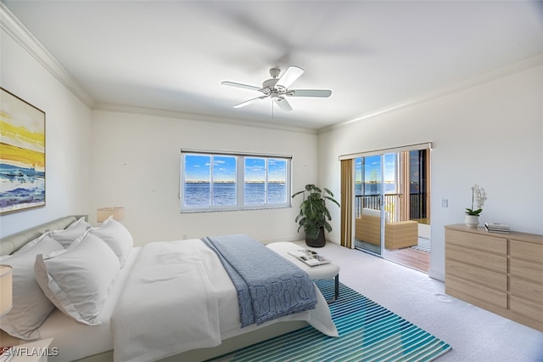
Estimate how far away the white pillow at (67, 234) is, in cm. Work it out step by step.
Endpoints: (54, 239), (84, 217)
True size ≈ 33.5 cm
Size in pixels = √((84 − 54)² + (239 − 217)²) = 37 px
Focal length ≈ 220 px
Depth = focal length × true size / size in pixels = 220 × 33.5 / 37 = 199.2 cm
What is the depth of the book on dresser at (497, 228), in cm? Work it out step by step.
Endpoints: (484, 226), (510, 229)
True size ≈ 28.5 cm
Size in pixels = √((510 − 484)² + (229 − 226)²) = 26 px
Depth = focal length × true size / size in pixels = 220 × 28.5 / 26 = 241.2 cm
